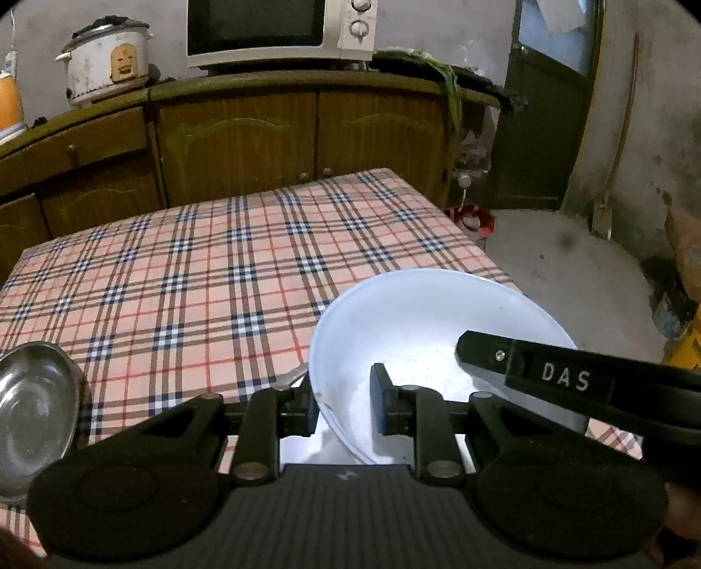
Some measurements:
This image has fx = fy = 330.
Operator: Which is the more distant of the surface at 291,82 and the surface at 382,142?
Robot: the surface at 382,142
Operator: How far away does the surface at 419,413 sit from the point where this was shot?
Robot: 87 mm
Operator: depth of the surface at 244,450
Robot: 68 mm
Operator: Can you tell how far the surface at 306,271 is from the camera?
Robot: 461 mm
Operator: Need the camera-distance difference: the surface at 214,383 minus the surface at 496,414.
Robot: 228 mm
Operator: What's the straight distance from the surface at 382,142 over to the surface at 496,414?
Robot: 810 mm
